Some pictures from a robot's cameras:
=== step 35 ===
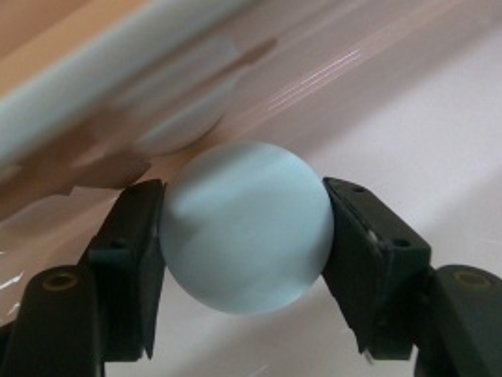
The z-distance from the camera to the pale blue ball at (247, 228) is 8.8 cm.
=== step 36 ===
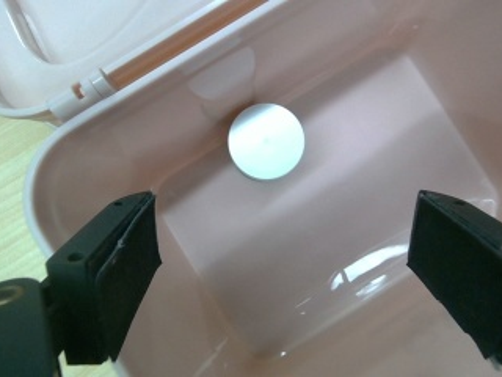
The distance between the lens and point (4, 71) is 12.6 cm.
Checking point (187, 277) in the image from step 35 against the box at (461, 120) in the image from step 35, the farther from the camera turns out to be the box at (461, 120) in the image from step 35.
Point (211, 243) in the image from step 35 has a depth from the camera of 8.8 cm.
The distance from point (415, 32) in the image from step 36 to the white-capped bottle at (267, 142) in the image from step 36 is 13.7 cm.
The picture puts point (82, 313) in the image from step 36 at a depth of 6.5 cm.
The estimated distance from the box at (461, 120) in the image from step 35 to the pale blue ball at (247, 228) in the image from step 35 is 10.1 cm.
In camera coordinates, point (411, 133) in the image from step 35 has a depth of 14.8 cm.
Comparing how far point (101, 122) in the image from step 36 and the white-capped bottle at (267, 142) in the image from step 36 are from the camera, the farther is the white-capped bottle at (267, 142) in the image from step 36.
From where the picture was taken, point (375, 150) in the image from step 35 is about 14.8 cm away.
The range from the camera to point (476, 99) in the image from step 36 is 21.1 cm.
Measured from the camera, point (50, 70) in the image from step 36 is 12.8 cm away.
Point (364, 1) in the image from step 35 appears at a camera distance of 12.6 cm.
